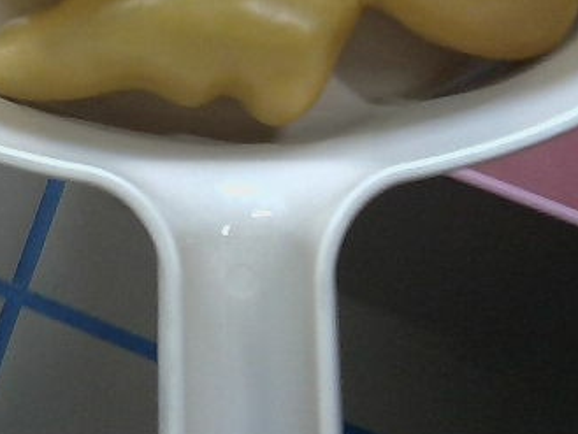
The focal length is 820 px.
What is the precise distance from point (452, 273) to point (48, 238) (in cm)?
21.3

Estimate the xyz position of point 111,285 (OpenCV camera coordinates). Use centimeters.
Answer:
(-9.5, 3.7, 43.8)

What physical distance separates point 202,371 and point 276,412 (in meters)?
0.012

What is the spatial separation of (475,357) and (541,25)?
0.286m

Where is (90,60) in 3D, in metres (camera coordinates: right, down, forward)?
(-0.040, -0.032, 0.160)

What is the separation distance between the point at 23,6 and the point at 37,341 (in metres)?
0.304

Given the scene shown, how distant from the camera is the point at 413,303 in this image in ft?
1.407

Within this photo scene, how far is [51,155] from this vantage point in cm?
13.7

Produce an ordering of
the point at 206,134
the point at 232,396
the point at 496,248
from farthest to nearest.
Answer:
the point at 496,248 > the point at 206,134 > the point at 232,396

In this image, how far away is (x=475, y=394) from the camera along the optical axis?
42.9cm

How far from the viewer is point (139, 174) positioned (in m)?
0.139

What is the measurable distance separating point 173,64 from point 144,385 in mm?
308

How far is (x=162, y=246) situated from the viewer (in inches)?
5.16

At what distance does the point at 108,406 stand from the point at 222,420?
33.5 cm

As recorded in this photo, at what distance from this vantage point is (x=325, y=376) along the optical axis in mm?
128

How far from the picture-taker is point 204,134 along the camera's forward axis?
0.176 m

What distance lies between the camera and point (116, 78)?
16.3 cm

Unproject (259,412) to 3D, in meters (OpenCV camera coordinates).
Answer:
(-0.005, 0.029, 0.126)

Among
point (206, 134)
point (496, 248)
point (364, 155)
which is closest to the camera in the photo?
point (364, 155)

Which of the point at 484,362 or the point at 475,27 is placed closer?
the point at 475,27

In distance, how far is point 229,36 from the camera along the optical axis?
159 mm

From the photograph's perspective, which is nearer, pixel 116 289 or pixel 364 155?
pixel 364 155
